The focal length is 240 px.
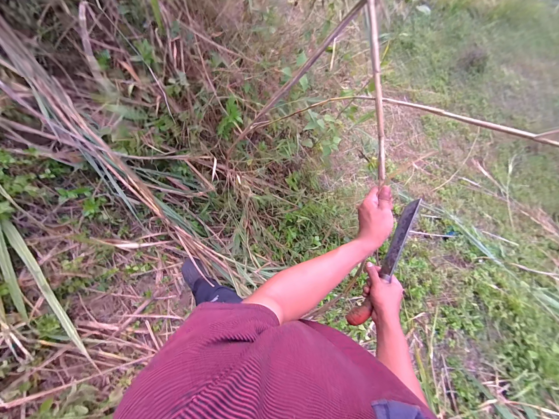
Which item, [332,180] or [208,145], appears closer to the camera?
[208,145]

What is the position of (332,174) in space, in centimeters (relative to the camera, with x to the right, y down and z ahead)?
(34.3, -22.6, 157.4)

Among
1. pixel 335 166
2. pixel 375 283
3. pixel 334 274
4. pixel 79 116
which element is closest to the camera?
pixel 334 274

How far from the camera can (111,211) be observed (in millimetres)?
1250

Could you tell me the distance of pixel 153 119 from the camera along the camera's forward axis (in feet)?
3.959

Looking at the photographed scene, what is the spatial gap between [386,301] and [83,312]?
1.344 m

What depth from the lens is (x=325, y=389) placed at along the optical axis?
20.8cm

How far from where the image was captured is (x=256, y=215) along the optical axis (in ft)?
4.762

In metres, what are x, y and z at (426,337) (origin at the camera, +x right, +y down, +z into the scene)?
(0.892, 0.780, 1.460)

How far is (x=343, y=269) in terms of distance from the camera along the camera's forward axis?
441mm

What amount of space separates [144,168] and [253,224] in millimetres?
676

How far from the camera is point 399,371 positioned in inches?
17.48

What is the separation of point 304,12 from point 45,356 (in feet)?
5.549

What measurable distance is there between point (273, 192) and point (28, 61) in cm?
125.4

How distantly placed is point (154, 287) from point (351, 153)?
140.2cm

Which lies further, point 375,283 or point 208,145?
point 208,145

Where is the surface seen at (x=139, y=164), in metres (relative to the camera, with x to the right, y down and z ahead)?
(-0.778, -0.248, 1.347)

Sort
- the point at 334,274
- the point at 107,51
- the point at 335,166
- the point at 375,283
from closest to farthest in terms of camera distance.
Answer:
the point at 334,274, the point at 375,283, the point at 107,51, the point at 335,166

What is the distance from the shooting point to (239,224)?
57.87 inches

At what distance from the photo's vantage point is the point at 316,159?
141.6 cm

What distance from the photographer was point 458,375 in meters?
1.446

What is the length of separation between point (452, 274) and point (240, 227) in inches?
61.35
